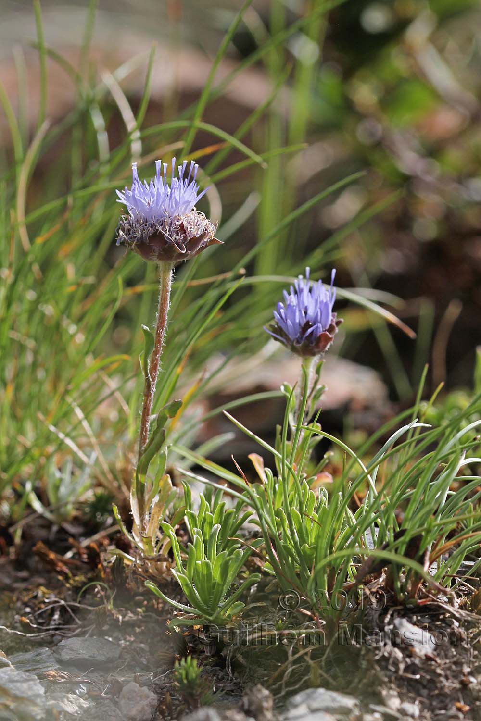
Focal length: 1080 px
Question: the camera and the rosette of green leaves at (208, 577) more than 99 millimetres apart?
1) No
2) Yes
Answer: 2) Yes

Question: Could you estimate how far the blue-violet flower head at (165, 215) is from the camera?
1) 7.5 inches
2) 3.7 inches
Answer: 1) 7.5 inches

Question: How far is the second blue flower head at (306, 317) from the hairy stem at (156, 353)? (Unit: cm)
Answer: 2.9 centimetres.

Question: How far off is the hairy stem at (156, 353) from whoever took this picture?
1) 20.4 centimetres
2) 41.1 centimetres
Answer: 1) 20.4 centimetres

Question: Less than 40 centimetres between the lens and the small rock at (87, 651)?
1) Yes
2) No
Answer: 1) Yes

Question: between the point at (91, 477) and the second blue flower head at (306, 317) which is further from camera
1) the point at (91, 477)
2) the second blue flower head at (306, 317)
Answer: 1) the point at (91, 477)

